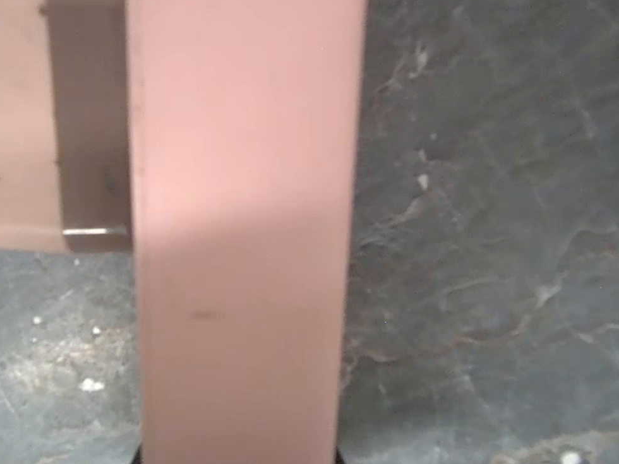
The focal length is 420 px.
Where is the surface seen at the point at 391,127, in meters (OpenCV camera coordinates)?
(0.017, -0.022, 0.096)

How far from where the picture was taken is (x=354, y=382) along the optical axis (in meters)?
0.112

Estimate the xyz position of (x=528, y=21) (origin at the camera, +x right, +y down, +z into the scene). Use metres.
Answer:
(0.045, -0.042, 0.095)

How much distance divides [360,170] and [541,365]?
67mm

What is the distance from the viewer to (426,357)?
0.113 metres

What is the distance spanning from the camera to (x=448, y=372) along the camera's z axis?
0.378 ft

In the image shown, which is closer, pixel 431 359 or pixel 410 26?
pixel 410 26

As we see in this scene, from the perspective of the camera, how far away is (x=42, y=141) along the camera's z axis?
0.064m

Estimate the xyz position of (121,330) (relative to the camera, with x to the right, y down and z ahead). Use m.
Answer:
(-0.046, 0.022, 0.098)

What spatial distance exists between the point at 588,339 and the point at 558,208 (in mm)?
34

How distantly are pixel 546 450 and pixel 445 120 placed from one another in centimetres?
8.7

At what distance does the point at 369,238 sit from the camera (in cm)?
10.2

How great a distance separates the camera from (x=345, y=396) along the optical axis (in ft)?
0.369

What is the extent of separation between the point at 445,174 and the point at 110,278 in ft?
0.263

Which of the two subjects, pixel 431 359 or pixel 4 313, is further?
pixel 431 359

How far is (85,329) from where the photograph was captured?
9.7cm

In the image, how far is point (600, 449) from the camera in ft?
0.423

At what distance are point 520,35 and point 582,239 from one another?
0.155 ft

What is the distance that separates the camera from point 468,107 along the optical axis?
0.321 feet

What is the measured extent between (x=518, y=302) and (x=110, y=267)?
0.321ft
